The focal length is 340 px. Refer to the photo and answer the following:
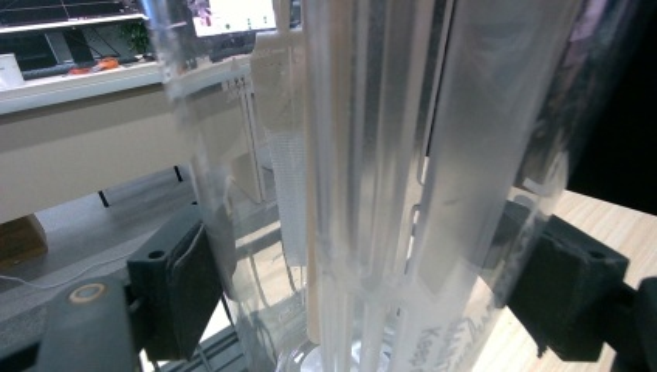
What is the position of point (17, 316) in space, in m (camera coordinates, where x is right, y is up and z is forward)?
(-1.135, -0.477, 1.222)

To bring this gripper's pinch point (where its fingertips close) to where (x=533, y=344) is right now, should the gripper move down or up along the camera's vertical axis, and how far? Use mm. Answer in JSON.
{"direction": "down", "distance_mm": 116}

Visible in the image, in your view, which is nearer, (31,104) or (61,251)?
(31,104)

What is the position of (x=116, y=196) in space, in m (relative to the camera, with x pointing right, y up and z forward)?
(-1.271, -0.058, 2.007)

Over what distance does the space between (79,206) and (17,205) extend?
0.794m

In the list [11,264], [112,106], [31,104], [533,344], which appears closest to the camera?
[533,344]

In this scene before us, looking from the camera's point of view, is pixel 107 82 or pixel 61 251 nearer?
pixel 107 82

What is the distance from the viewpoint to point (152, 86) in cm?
134.0

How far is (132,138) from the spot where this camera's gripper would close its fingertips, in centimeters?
149.4

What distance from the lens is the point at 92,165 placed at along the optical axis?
1.297 metres

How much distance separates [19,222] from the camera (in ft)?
4.777

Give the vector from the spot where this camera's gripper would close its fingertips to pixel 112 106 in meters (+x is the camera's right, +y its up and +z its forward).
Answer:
(-0.836, 0.314, 1.162)

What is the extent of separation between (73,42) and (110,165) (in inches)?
34.26

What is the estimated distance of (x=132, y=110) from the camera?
1322 millimetres

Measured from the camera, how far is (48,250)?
5.163 feet

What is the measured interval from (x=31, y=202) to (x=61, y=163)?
6.81 inches

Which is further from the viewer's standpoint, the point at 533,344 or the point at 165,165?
the point at 165,165

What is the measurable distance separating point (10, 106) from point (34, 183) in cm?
28.2

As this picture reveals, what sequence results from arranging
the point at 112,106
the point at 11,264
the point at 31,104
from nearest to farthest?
1. the point at 31,104
2. the point at 112,106
3. the point at 11,264

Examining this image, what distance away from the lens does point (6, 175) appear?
115.4 cm

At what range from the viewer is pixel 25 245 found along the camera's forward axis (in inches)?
58.70

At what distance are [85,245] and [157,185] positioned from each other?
597 mm

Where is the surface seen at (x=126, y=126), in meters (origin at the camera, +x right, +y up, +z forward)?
(-0.803, 0.238, 1.327)

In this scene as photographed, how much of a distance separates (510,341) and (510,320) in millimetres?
22

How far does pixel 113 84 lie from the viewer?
123.8cm

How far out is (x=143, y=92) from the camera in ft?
4.348
